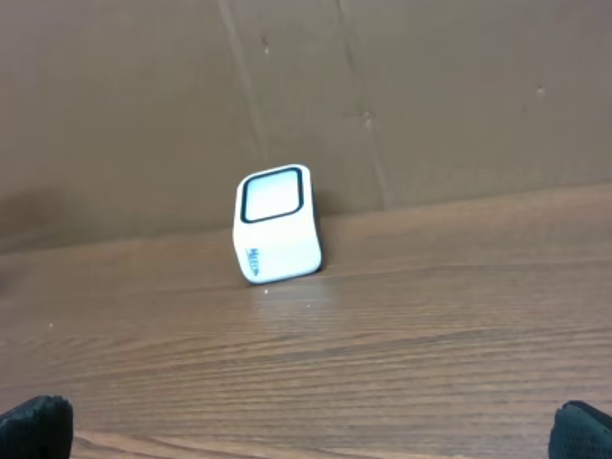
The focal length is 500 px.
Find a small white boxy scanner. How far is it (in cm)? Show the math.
Position in the image: (278, 244)
Opposite edges: (235, 230), (314, 218)
Apparent size = sqrt((314 - 235)**2 + (230 - 218)**2) = 80 px
Actual size ~ 8.7 cm
Distance = focal length * actual size / apparent size = 500 * 8.7 / 80 = 54.4 cm
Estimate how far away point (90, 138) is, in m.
0.752
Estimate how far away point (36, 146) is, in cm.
79.2
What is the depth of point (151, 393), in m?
0.429
